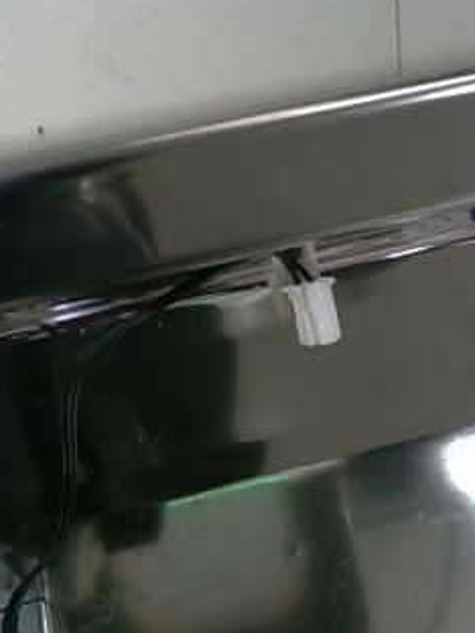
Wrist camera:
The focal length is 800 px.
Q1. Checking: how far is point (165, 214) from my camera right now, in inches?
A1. It's 2.6 inches away.

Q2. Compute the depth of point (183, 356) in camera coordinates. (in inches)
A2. I'd estimate 4.2 inches.

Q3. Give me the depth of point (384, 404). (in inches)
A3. 4.7 inches.

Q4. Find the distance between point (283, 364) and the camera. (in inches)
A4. 4.4 inches or so.

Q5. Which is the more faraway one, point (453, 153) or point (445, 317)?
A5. Point (445, 317) is farther.

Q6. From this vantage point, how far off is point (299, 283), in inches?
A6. Estimated at 4.2 inches.

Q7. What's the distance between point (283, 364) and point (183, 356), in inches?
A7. Approximately 0.6 inches.

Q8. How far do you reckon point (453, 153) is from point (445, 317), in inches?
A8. Around 1.9 inches.

